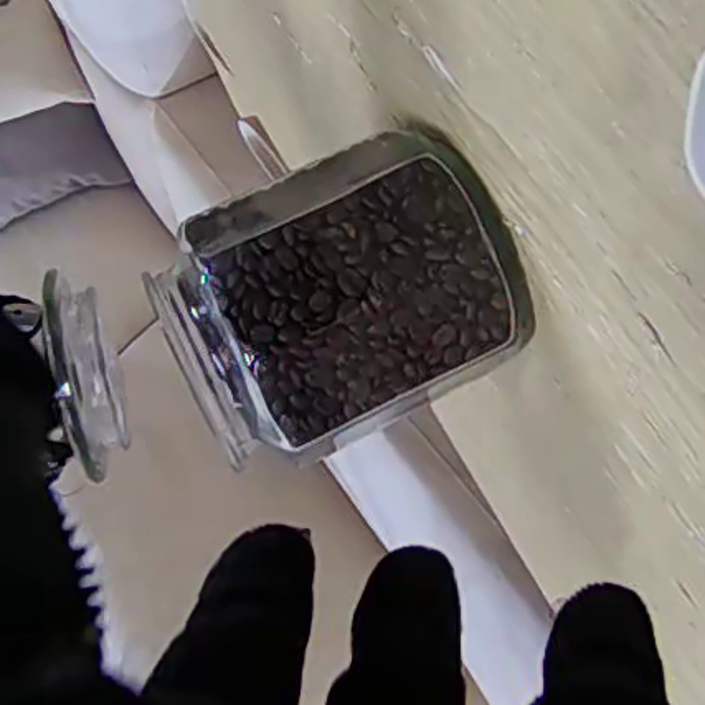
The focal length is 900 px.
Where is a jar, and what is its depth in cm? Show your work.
Position in the image: (344, 296)
Edges: (186, 372), (497, 217)
Apparent size = √((497 − 186)² + (372 − 217)²) = 347 px
Physical size ≈ 13.9 cm
Depth = focal length × physical size ÷ apparent size = 900 × 13.9 ÷ 347 = 36.1 cm
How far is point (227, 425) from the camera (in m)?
0.36
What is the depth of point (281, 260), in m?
0.35
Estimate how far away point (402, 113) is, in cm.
43.1
